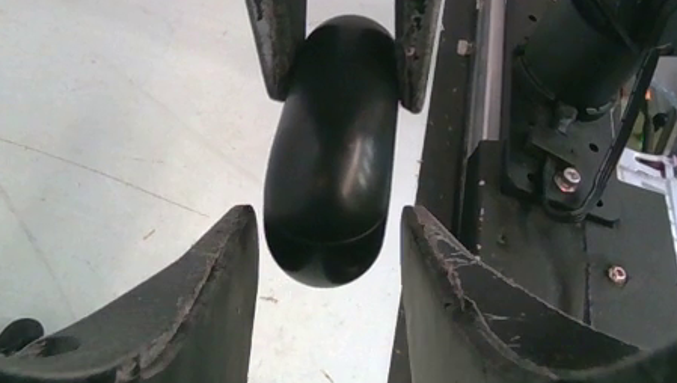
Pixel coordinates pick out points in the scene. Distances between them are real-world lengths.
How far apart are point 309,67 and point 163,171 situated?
179 mm

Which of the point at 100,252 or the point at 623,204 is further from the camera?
the point at 623,204

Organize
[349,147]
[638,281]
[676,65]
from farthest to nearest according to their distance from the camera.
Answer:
[676,65] → [638,281] → [349,147]

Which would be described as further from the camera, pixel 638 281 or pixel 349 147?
pixel 638 281

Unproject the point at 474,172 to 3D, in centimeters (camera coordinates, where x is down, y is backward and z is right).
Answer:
(-1.1, -35.5, 7.4)

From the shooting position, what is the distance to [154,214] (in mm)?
283

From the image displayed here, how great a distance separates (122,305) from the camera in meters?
0.09

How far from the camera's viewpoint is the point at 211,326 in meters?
0.09

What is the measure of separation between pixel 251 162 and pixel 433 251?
0.693 feet

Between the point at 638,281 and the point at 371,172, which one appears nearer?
the point at 371,172

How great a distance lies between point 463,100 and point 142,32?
0.633 feet

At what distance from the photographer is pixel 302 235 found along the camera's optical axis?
0.12 metres

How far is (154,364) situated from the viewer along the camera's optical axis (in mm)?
66

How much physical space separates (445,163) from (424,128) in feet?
0.07

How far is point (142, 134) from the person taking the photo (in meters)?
0.30

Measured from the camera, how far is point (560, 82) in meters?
0.37

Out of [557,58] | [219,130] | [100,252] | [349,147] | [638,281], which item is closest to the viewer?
[349,147]

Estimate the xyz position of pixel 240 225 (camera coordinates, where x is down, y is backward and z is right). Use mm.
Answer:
(6, -128, -19)

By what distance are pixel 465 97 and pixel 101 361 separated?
14.17 inches

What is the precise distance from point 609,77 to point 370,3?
0.15m

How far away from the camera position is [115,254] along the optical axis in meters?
0.27

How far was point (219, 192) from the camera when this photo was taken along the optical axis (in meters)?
0.30

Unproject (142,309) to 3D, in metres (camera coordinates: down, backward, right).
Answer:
(0.016, -0.089, -0.027)
